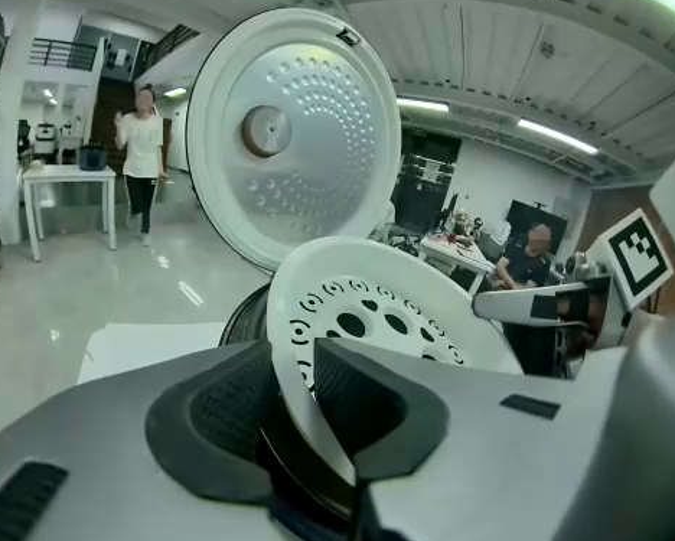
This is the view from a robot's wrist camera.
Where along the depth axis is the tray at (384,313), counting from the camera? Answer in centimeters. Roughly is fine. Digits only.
20
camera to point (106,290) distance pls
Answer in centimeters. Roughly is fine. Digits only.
105
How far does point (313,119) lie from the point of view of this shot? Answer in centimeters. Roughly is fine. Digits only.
18
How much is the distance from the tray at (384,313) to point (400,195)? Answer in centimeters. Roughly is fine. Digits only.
496
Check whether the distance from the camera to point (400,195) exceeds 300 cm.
Yes.
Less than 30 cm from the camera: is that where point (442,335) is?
Yes.
